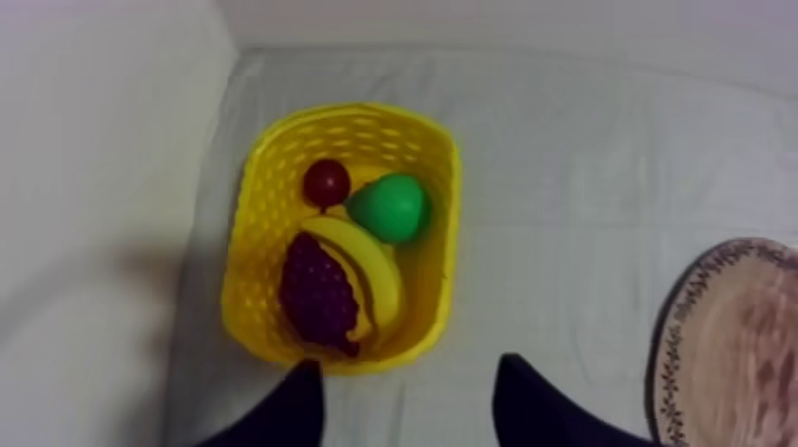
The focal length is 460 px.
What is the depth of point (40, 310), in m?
0.261
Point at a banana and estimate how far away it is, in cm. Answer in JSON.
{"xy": [372, 272], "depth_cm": 41.2}
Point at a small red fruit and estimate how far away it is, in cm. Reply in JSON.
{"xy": [325, 184], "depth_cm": 43.9}
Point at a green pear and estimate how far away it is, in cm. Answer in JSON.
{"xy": [390, 208], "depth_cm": 41.3}
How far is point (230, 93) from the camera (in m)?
0.537
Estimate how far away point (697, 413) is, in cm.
39.7
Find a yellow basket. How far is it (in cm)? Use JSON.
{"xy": [445, 256], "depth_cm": 37.7}
